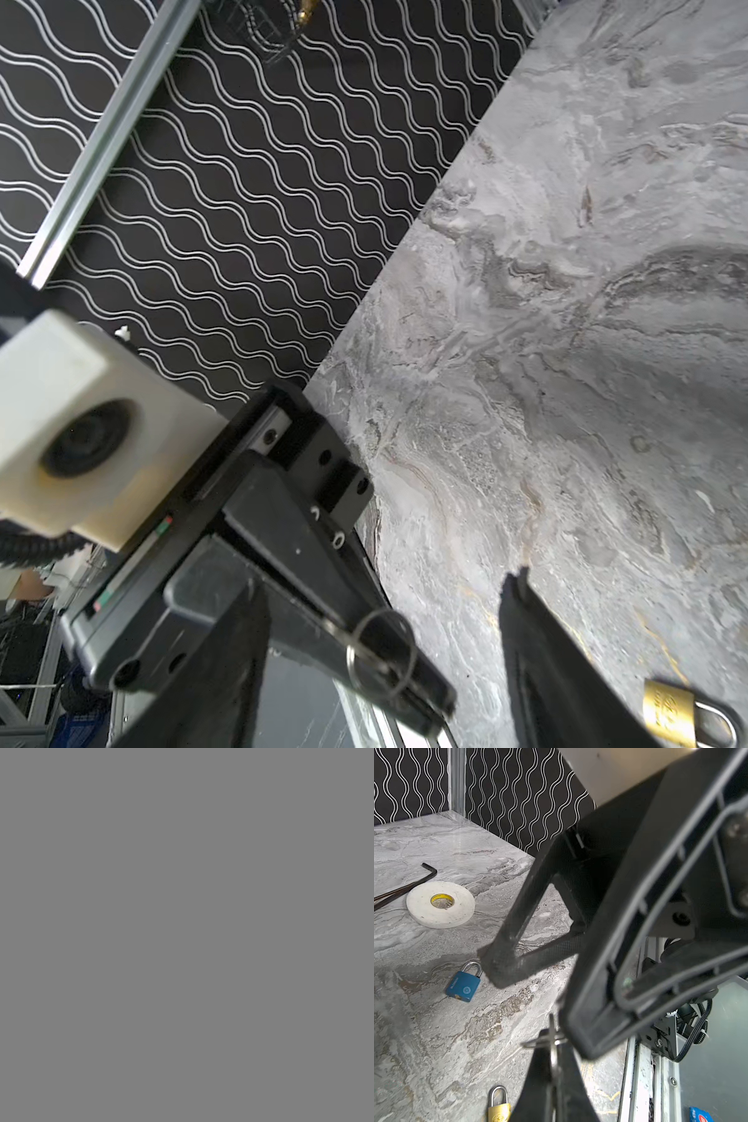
**From the wrist cam's point of view, where is the key at 380,650 relative to the gripper's aim, horizontally and vertically (cm)?**
right 0.0 cm and down 2.6 cm

**Along the direction of approach, how far does the key at 380,650 lie ahead of the tips (cm)?**
0.6 cm

